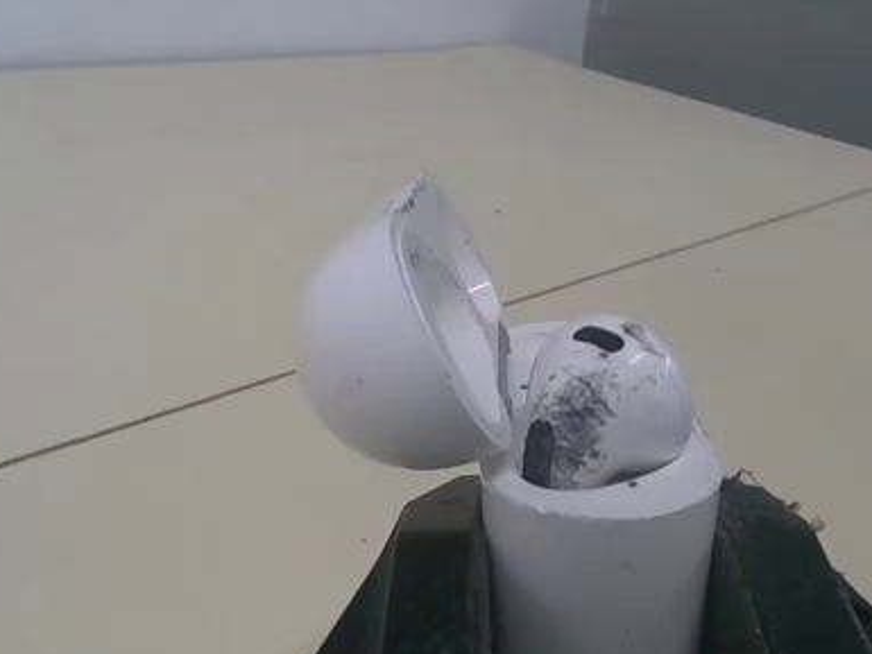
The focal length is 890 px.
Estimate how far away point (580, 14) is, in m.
0.869
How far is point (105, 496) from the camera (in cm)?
20.0
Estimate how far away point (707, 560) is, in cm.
7.5
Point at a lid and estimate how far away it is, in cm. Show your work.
Location: (402, 333)
Edge pixels: (351, 236), (458, 463)
Apparent size = √((458 - 351)² + (463 - 236)²) = 251 px
True size ≈ 2.0 cm
Depth = focal length · true size / apparent size = 890 · 2.0 / 251 = 7.1 cm
